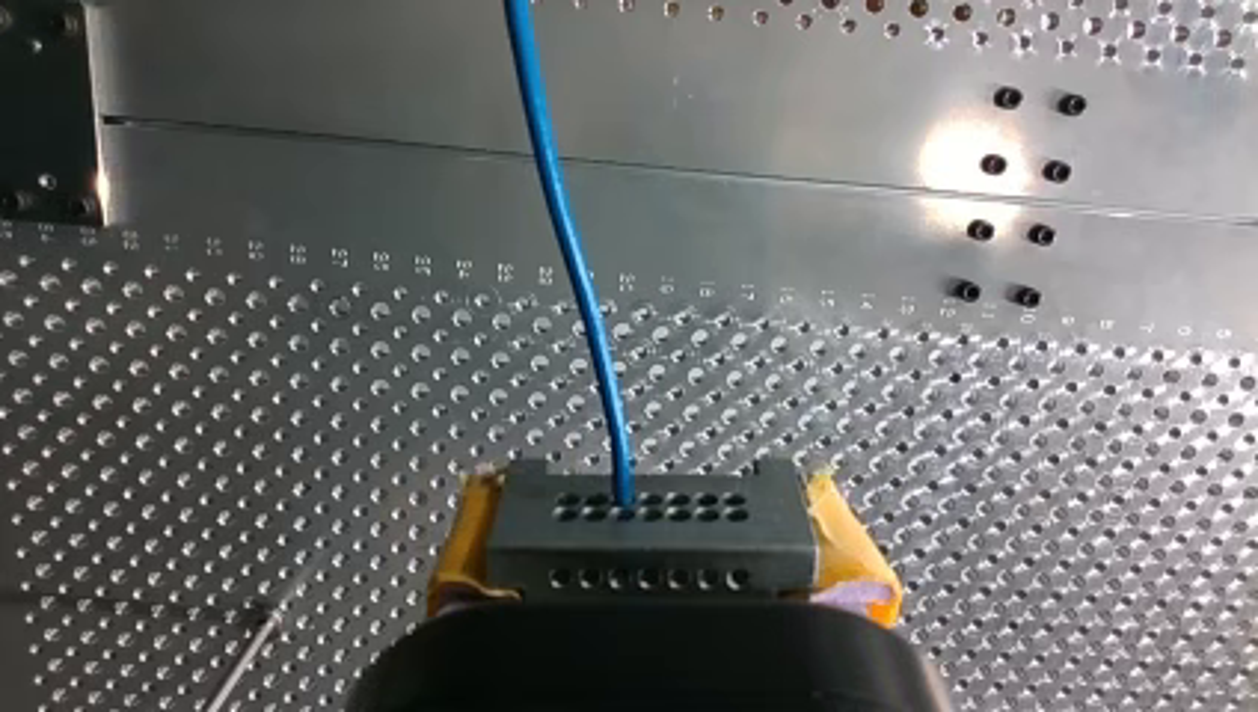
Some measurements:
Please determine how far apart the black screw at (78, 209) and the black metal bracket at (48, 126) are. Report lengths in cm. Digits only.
3.9

